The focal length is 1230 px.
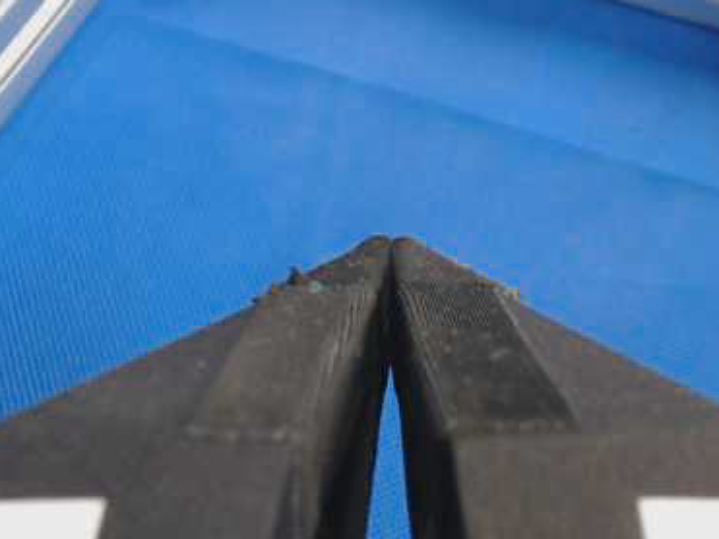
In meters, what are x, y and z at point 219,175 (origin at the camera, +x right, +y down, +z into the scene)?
(-0.032, -0.022, 0.287)

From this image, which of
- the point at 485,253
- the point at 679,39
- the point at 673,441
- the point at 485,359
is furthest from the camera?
the point at 679,39

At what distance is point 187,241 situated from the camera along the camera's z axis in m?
0.275

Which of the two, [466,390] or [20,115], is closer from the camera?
[466,390]

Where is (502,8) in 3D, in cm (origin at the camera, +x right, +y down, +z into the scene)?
(3.8, -6.9, 32.6)

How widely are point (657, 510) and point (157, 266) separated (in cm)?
21.1

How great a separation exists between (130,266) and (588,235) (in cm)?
10.3

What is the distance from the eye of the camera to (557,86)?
1.013ft

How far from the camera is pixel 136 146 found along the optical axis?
291 millimetres

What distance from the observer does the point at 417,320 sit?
11.4 cm

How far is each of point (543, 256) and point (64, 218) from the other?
0.108m

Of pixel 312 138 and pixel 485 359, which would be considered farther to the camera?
pixel 312 138

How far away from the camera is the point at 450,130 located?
11.75 inches

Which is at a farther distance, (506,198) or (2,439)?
(506,198)

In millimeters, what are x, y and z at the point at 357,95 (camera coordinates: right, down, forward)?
(0, -43, 304)

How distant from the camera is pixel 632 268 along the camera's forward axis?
0.275 metres

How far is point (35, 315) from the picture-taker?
10.32 inches

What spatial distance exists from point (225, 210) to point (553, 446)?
0.211 m

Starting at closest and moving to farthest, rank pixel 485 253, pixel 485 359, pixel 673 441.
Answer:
pixel 673 441
pixel 485 359
pixel 485 253

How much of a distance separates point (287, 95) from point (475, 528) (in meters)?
0.242

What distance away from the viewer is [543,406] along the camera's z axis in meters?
0.085

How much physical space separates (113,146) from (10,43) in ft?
0.114

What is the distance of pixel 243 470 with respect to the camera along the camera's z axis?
0.244 ft
